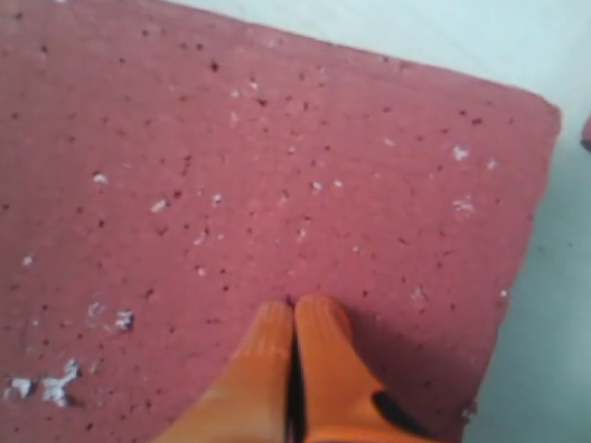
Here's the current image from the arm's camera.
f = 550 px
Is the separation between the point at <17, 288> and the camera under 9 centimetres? Nope
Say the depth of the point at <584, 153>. 17 centimetres
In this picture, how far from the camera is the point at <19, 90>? 12 centimetres
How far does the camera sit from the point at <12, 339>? 13 centimetres
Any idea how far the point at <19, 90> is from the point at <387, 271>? 9 centimetres
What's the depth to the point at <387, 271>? 12 centimetres
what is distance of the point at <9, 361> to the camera 13 centimetres
